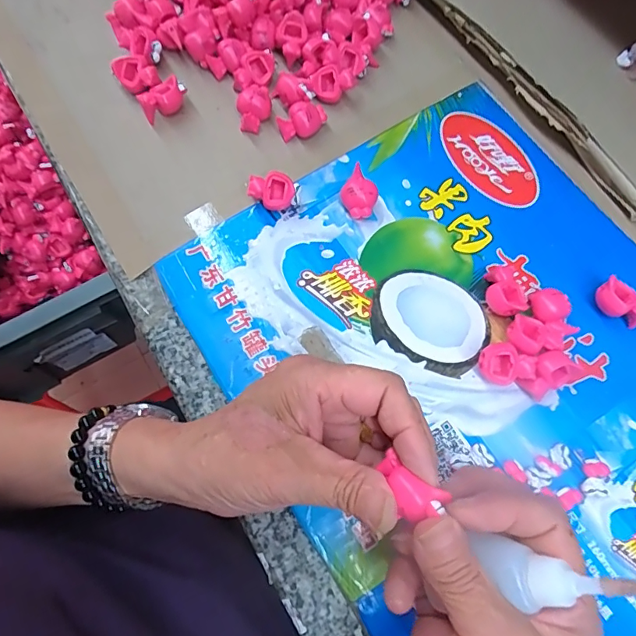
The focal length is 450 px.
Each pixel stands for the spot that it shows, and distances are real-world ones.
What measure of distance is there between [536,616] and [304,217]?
259 mm

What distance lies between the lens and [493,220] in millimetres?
331

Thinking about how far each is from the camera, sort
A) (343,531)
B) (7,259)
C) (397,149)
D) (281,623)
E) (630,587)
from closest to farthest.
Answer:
(630,587) < (343,531) < (281,623) < (397,149) < (7,259)

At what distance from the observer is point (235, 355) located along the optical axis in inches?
11.73

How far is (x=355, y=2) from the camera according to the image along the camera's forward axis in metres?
0.378

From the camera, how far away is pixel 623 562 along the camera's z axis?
0.260 m

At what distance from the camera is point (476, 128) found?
0.356 meters

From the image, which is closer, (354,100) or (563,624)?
(563,624)

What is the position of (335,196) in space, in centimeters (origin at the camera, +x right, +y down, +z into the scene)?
(1.3, -8.9, 33.5)

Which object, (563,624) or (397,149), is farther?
(397,149)

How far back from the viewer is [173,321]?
0.313 metres

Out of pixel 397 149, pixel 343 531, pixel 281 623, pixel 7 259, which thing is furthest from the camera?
pixel 7 259

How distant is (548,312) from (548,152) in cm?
14.1

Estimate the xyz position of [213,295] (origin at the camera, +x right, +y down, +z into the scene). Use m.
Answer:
(-0.071, -0.016, 0.309)

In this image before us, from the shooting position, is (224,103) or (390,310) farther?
(224,103)

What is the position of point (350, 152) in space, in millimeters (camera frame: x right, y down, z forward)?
(25, -127, 348)

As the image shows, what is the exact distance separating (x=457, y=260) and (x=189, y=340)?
19.5 cm

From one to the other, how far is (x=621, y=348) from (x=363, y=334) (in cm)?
17.0

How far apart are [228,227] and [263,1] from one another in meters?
0.193

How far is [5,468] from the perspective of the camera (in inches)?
9.56

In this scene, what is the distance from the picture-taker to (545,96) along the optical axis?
13.47 inches

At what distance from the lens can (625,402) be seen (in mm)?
288

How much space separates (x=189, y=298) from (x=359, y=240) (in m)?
0.126
